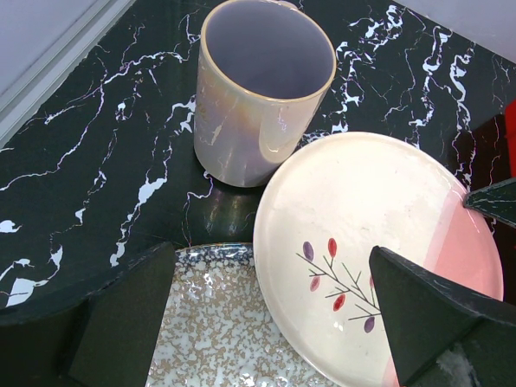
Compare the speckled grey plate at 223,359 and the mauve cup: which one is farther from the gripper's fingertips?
The mauve cup.
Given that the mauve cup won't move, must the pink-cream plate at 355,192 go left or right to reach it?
Left.
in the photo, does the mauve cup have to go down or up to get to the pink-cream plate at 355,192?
Down.
